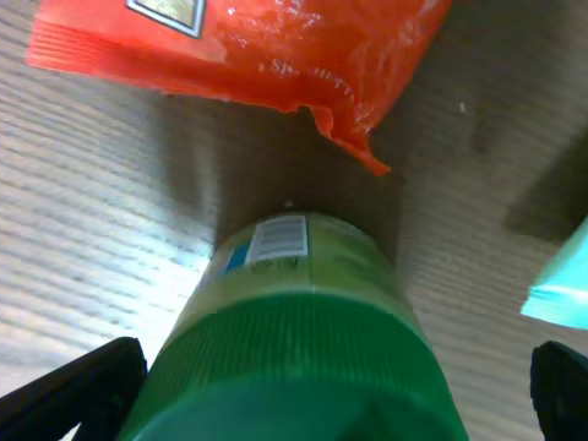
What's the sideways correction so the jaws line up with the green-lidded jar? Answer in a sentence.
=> It comes to 0.2 inches left.
